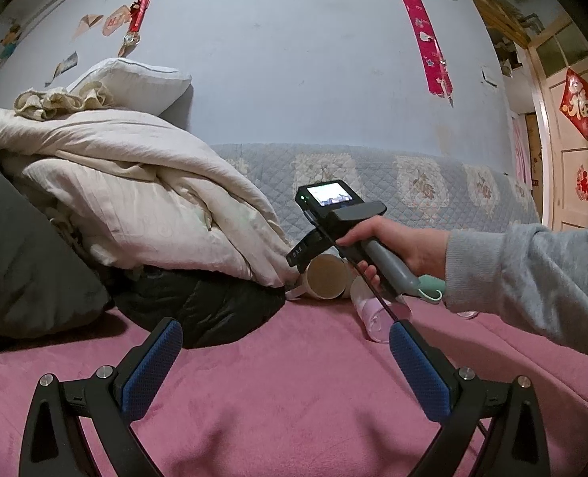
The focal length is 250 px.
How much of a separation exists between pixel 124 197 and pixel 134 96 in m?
0.329

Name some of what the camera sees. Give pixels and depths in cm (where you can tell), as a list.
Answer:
- clear pink bottle [376, 309]
- black jacket [205, 305]: 28.0 cm
- pink blanket [285, 400]: 18.5 cm

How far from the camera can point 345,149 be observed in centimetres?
63.9

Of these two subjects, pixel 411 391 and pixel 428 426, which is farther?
pixel 411 391

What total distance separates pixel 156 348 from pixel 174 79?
0.693m

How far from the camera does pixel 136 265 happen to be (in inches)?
10.18

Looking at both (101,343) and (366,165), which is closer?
(101,343)

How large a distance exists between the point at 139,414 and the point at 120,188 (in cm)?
27.5

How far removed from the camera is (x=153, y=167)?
294 mm

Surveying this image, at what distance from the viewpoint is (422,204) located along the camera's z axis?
2.076 feet

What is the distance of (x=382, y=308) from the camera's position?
0.284m

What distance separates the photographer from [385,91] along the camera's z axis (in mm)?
685

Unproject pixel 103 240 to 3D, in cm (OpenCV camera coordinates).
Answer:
(-24.9, 0.0, 24.9)

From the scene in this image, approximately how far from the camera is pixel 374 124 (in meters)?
0.701

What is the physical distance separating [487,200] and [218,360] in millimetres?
914

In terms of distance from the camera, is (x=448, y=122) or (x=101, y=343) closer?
(x=101, y=343)

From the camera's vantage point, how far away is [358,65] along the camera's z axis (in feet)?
2.181

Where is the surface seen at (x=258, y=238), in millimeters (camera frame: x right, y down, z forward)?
(-53, 0, 370)
